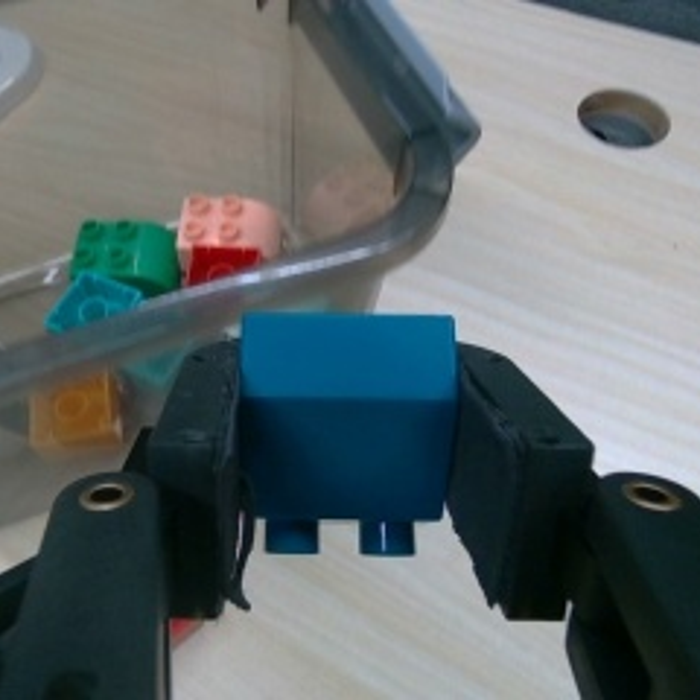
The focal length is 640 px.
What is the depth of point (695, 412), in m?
0.267
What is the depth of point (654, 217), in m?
0.320
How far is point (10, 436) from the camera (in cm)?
19.2
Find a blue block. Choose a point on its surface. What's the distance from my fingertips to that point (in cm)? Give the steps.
Where the fingertips would meet: at (337, 398), depth ≈ 11.2 cm
Blue block: at (345, 412), depth ≈ 9.5 cm
Forward = object depth - fingertip depth = 9.5 - 11.2 = -1.7 cm
Right of the fingertips ≈ 0.0 cm
Down from the fingertips ≈ 0.1 cm
Straight-line distance = √(forward² + right² + down²) = √((-1.7)² + 0.0² + 0.1²) = 1.7 cm
